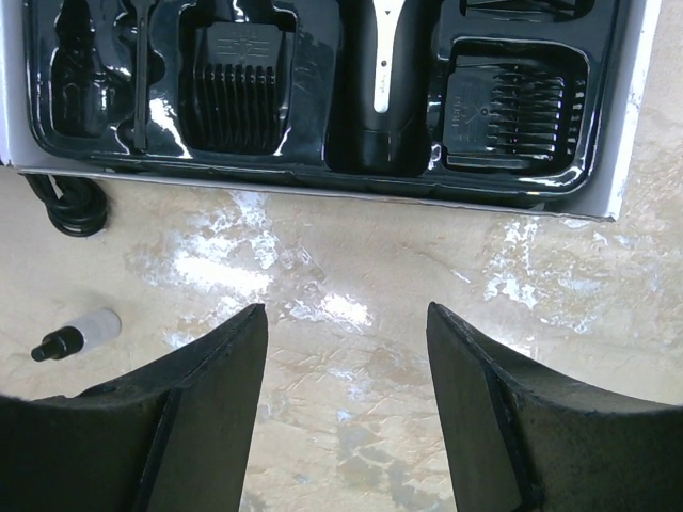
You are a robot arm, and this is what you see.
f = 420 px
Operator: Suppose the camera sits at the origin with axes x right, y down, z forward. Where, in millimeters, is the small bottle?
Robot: (-151, 39, 248)
